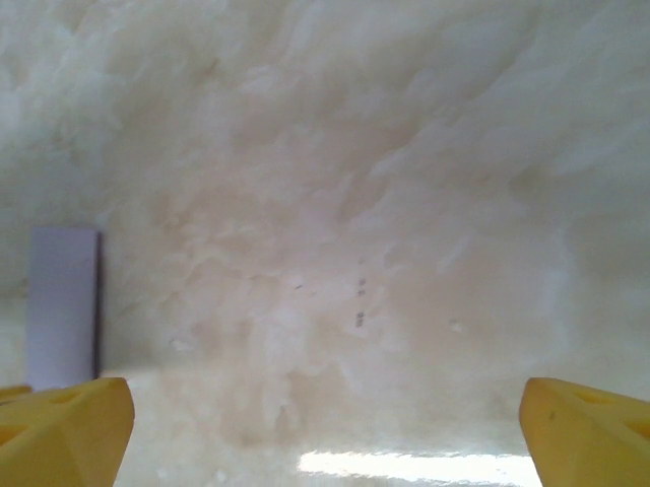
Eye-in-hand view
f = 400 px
What distance is the spot at pixel (251, 280) from the camera at?
[A] 200 mm [B] 436 mm
Answer: [A]
what is distance of the spot at pixel (53, 420) to the camera
[A] 125 mm [B] 70 mm
Answer: [B]
i need the depth for the paper @ (63, 304)
[A] 284 mm [B] 553 mm
Answer: [A]
